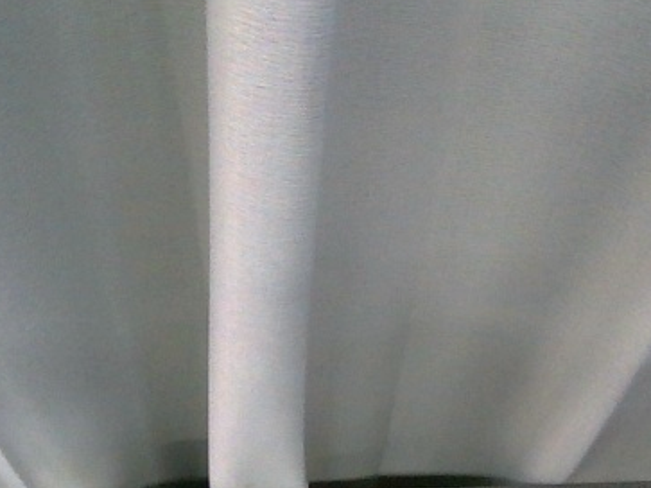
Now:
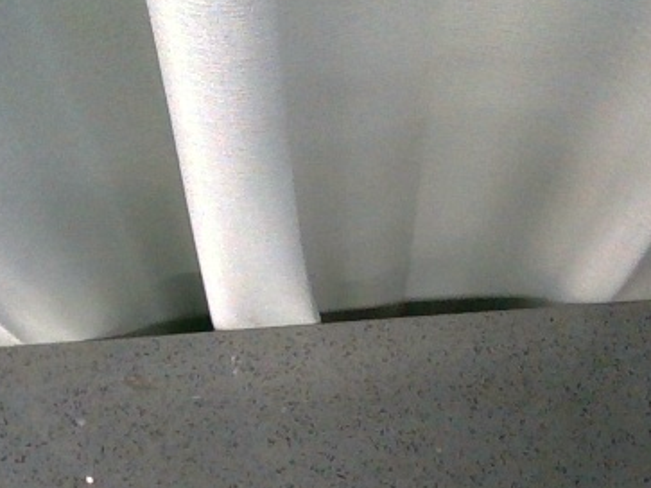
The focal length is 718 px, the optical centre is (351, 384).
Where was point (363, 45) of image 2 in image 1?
[368, 268]
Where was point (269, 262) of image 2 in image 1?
[273, 436]
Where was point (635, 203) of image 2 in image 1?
[584, 400]
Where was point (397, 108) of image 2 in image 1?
[390, 315]
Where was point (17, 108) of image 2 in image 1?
[79, 298]
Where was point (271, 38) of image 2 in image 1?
[306, 265]
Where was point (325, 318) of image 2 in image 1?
[313, 487]
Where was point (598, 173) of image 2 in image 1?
[552, 374]
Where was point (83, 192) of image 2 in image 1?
[116, 367]
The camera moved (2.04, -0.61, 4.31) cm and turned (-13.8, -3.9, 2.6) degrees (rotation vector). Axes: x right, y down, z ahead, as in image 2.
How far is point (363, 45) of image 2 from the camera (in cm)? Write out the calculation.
In image 1: (368, 268)
Lens distortion: small
Corrected for the turn = (368, 268) rotated by (13.8, 3.9, -2.6) degrees = (410, 77)
Disparity in x = 410 - 363 = 47 px
Pixels from centre = 410 - 351 = 59 px
Depth = (focal length * move right - pixels from centre * move ahead) / disparity = (718 * 2.04 - 59 * 4.31) / 47 = (1464.72 - 254.29) / 47 = 1210.43 / 47 = 25.8 cm
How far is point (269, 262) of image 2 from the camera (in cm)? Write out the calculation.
In image 1: (273, 436)
Lens distortion: small
Corrected for the turn = (273, 436) rotated by (13.8, 3.9, -2.6) degrees = (320, 264)
Disparity in x = 320 - 269 = 51 px
Pixels from centre = 320 - 351 = -31 px
Depth = (focal length * move right - pixels from centre * move ahead) / disparity = (718 * 2.04 - (-31) * 4.31) / 51 = (1464.72 - (-133.61)) / 51 = 1598.33 / 51 = 31.3 cm
